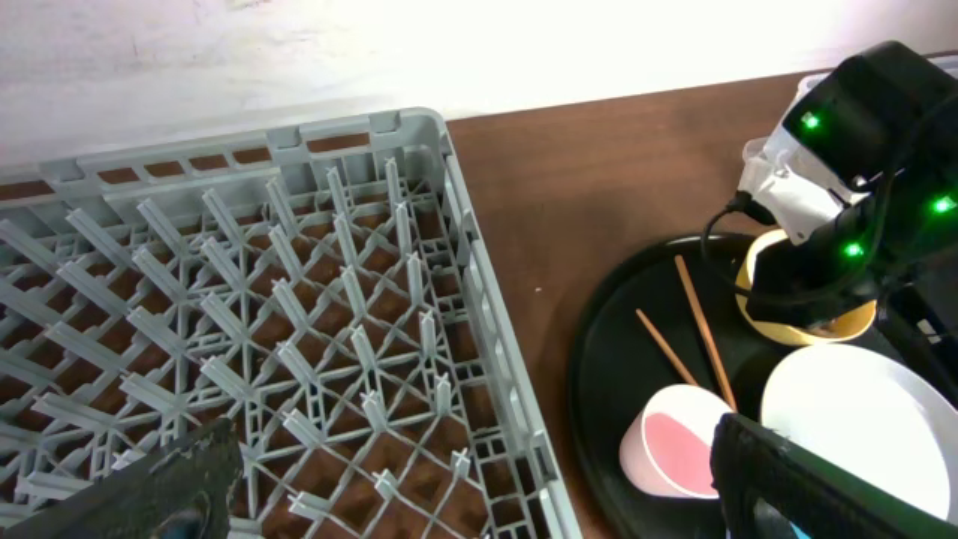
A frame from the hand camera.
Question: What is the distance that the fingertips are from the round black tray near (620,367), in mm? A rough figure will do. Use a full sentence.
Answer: Distance from the claw tips to the round black tray is estimated at 385 millimetres.

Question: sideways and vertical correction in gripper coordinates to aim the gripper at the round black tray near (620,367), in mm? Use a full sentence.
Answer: Aligning the claw with the round black tray near (620,367) in gripper coordinates takes 131 millimetres to the right and 208 millimetres down.

